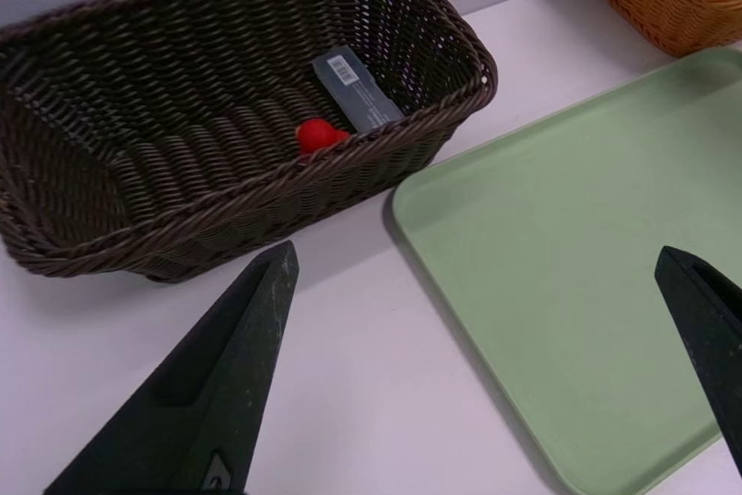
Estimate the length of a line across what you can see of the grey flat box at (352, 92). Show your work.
Real size ≈ 3.7 cm
Edge pixels: (338, 104), (372, 77)
Size in the image = sqrt((372 - 338)^2 + (104 - 77)^2) = 43 px
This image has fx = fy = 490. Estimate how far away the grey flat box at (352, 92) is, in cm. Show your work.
Distance = focal length * real size / size in the image = 490 * 3.7 / 43 = 42.2 cm
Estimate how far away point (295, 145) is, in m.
0.390
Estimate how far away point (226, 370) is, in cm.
8.0
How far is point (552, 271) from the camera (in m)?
0.357
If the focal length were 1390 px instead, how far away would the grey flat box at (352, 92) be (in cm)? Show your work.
Distance = focal length * real size / size in the image = 1390 * 3.7 / 43 = 119.6 cm
